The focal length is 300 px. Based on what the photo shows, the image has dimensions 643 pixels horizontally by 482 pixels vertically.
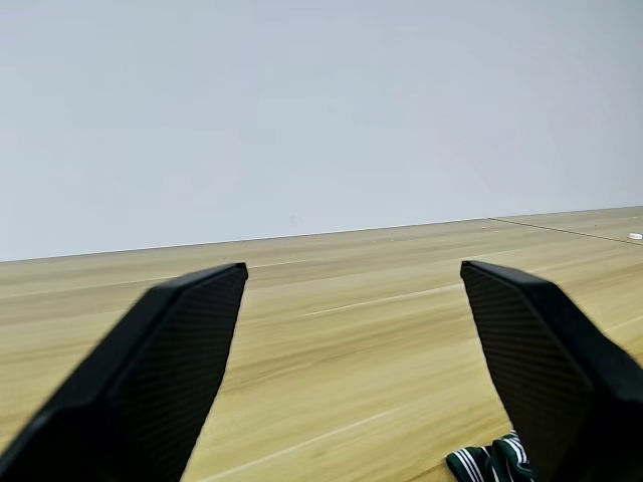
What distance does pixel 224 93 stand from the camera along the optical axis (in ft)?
2.20

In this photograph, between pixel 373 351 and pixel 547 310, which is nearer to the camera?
pixel 547 310

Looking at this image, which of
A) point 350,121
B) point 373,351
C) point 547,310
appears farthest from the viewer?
point 350,121

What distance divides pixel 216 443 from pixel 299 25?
2.654 feet

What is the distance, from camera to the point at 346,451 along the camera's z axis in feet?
0.75

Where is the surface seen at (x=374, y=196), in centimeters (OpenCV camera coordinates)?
(12.5, -17.5, 87.0)

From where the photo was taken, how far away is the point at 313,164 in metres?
0.79

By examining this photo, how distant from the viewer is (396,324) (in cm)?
40.3

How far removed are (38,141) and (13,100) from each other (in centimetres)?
7.8

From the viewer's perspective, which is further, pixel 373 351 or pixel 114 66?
pixel 114 66

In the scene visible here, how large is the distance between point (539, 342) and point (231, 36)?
80.4cm

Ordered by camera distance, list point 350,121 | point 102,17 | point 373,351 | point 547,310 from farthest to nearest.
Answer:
point 350,121 → point 102,17 → point 373,351 → point 547,310

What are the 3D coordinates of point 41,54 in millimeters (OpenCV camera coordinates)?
(-540, -378, 553)

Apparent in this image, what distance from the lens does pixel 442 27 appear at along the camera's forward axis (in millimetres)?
803

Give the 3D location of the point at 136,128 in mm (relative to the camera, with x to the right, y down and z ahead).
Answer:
(-403, -268, 631)

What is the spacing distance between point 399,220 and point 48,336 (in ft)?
2.64

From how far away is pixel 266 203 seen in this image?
77.4 cm

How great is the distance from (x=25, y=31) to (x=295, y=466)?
0.84 m

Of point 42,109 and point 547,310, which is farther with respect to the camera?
point 42,109

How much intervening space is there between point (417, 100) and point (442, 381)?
2.548 feet

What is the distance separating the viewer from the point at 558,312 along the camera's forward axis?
61mm

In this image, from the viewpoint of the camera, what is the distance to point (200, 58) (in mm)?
637

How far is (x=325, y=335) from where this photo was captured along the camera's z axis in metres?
0.38
